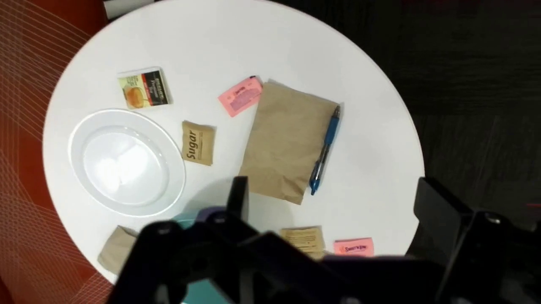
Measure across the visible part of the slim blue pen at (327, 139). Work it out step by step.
Real size: about 13.1 cm
Opposite edges: (311, 193), (338, 105)
Apparent size = sqrt((338 - 311)^2 + (193 - 105)^2) = 92 px
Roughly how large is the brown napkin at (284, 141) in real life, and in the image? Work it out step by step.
Real size: about 15.6 cm
Opposite edges: (267, 195), (301, 92)
Apparent size = sqrt((301 - 267)^2 + (195 - 92)^2) = 108 px
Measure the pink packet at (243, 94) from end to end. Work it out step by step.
Real size: about 5.9 cm
Opposite edges: (224, 107), (260, 84)
Apparent size = sqrt((260 - 224)^2 + (107 - 84)^2) = 43 px
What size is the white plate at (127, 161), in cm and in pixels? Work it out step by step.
Real size: about 18.0 cm
Opposite edges: (83, 118), (170, 205)
Apparent size = sqrt((170 - 83)^2 + (205 - 118)^2) = 123 px
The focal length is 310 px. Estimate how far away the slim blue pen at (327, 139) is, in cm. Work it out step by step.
Depth = focal length * real size / apparent size = 310 * 13.1 / 92 = 44.1 cm
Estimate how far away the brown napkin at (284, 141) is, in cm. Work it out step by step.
Depth = focal length * real size / apparent size = 310 * 15.6 / 108 = 44.8 cm
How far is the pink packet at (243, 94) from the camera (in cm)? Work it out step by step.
Depth = focal length * real size / apparent size = 310 * 5.9 / 43 = 42.5 cm
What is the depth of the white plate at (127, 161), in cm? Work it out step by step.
Depth = focal length * real size / apparent size = 310 * 18.0 / 123 = 45.4 cm
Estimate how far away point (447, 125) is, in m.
1.16
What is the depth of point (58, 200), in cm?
51.5
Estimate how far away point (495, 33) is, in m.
1.02
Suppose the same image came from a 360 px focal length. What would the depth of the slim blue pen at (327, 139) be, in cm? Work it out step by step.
Depth = focal length * real size / apparent size = 360 * 13.1 / 92 = 51.3 cm
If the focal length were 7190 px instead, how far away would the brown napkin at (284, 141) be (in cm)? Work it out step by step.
Depth = focal length * real size / apparent size = 7190 * 15.6 / 108 = 1038.6 cm
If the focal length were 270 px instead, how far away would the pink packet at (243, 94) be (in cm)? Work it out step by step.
Depth = focal length * real size / apparent size = 270 * 5.9 / 43 = 37.0 cm
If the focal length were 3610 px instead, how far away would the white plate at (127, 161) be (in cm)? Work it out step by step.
Depth = focal length * real size / apparent size = 3610 * 18.0 / 123 = 528.3 cm
